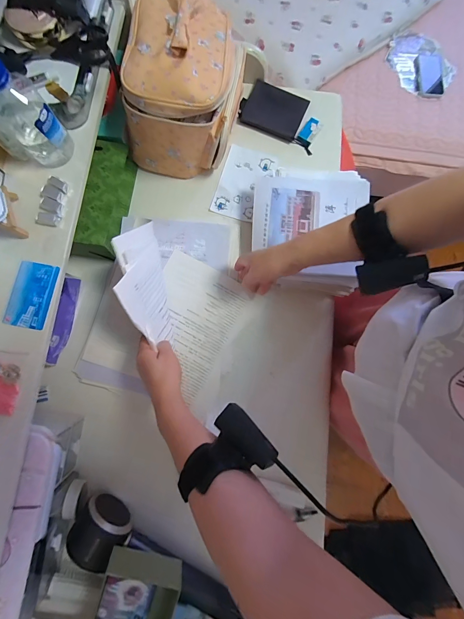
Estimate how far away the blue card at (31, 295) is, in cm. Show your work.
Edge pixels: (40, 263), (22, 328)
Physical span ≈ 8.9 cm
Apparent span = √((40 − 22)² + (328 − 263)²) = 67 px
Focal length ≈ 300 px
Distance from the camera = focal length × physical span / apparent span = 300 × 8.9 / 67 = 39.9 cm
